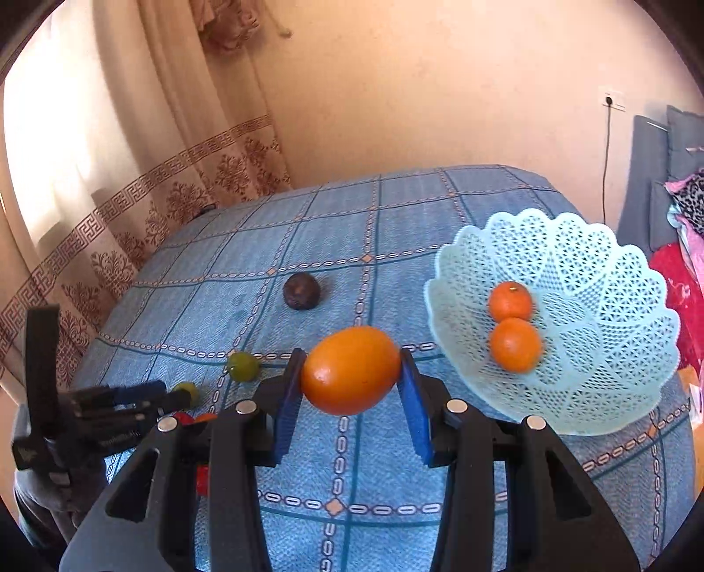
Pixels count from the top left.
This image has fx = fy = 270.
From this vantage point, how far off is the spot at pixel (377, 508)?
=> Maybe 5.2 inches.
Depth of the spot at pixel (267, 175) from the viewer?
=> Close to 42.1 inches.
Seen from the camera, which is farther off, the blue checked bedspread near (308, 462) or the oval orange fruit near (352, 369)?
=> My answer is the blue checked bedspread.
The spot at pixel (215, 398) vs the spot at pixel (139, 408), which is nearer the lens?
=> I'd say the spot at pixel (139, 408).
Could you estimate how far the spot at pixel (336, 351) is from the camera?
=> Around 4.1 inches.
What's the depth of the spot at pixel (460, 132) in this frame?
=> Estimated at 34.8 inches.
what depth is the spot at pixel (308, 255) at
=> About 13.8 inches from the camera.
